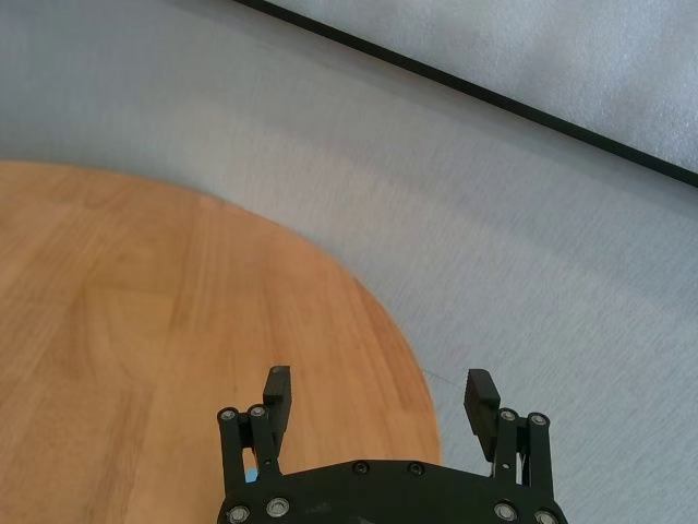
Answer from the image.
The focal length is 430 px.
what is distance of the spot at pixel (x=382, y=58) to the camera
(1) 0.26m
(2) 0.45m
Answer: (2)
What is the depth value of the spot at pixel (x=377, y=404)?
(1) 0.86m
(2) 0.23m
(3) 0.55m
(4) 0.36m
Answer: (4)
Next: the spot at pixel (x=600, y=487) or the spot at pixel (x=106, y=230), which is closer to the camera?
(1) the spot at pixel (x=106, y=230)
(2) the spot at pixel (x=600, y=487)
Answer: (1)
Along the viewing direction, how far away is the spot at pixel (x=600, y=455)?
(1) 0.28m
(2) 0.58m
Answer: (2)
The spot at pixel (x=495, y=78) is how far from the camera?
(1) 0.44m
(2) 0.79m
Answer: (1)
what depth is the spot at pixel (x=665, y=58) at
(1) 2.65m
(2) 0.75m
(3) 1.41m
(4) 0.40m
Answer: (4)
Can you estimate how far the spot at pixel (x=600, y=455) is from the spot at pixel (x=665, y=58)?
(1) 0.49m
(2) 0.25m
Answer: (1)
